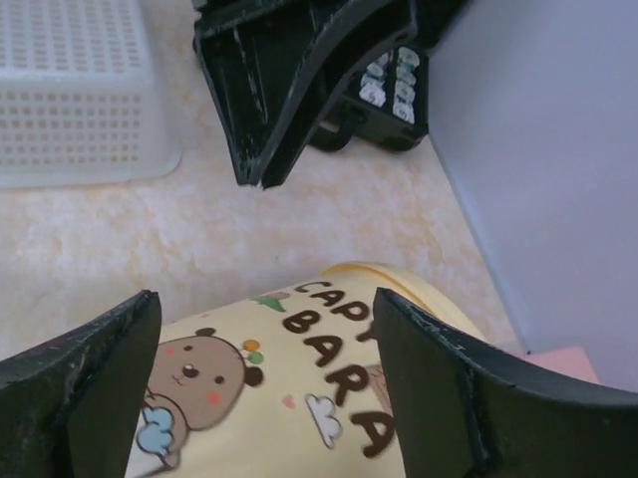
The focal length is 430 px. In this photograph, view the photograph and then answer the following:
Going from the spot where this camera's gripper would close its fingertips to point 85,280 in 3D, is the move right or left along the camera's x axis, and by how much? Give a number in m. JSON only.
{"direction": "left", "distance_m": 0.196}

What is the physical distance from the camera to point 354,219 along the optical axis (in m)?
0.550

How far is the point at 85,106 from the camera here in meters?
0.371

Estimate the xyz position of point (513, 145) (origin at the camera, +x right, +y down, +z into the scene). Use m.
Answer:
(0.260, -0.125, 0.604)

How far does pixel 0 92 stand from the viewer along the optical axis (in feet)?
1.088

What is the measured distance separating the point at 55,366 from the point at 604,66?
1.985 feet

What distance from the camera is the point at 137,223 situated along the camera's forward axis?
0.424 metres

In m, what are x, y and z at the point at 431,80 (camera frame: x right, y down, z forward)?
(0.182, -0.261, 0.727)

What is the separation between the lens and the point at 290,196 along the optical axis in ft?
1.719

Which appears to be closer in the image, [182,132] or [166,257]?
[166,257]

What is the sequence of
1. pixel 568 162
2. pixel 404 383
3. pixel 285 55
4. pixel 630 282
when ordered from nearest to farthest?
pixel 404 383
pixel 285 55
pixel 630 282
pixel 568 162

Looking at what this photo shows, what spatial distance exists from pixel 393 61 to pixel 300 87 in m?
0.507

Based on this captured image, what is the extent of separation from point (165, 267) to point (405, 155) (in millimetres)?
395

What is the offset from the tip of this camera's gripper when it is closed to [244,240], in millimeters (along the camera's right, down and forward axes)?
(-64, -20, 319)

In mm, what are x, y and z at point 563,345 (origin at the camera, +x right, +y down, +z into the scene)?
(297, 130, 551)

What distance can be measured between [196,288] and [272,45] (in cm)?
27.0

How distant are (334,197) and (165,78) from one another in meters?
0.262

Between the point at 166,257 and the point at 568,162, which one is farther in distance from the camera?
the point at 568,162

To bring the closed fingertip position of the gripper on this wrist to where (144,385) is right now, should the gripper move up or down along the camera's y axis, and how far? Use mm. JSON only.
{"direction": "down", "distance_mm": 24}

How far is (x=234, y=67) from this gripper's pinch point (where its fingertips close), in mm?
135

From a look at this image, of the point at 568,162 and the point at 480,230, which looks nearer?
the point at 568,162

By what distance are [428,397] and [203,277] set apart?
352 millimetres

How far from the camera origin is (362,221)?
554mm

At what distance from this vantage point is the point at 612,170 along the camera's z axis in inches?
19.79

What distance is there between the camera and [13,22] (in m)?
0.354

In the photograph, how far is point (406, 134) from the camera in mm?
601

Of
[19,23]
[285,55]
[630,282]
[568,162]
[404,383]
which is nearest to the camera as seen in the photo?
[404,383]
